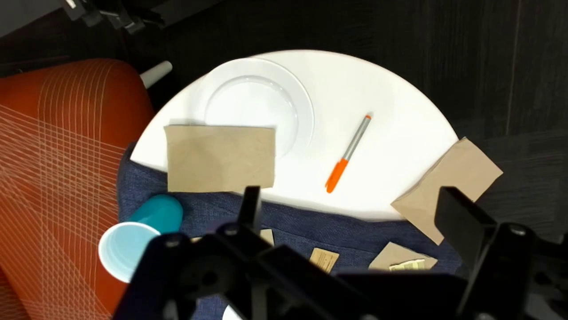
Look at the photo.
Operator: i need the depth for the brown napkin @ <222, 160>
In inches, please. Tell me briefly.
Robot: 19.6 in, roughly.
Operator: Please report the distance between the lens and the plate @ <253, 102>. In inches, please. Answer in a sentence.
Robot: It's roughly 18.7 in from the lens.
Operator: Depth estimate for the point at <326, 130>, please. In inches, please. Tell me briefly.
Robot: Around 19.4 in.
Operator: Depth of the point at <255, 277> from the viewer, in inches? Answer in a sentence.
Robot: The depth is 3.7 in.
